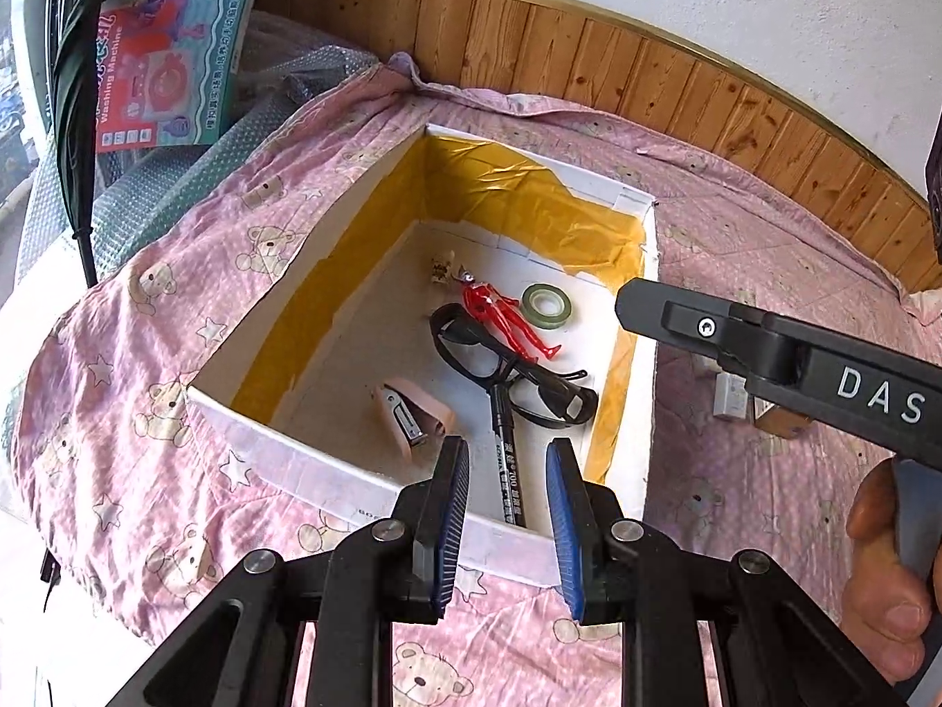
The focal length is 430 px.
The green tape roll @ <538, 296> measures 48 mm across.
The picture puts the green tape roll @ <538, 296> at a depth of 410 mm.
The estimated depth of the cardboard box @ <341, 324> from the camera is 339 mm.
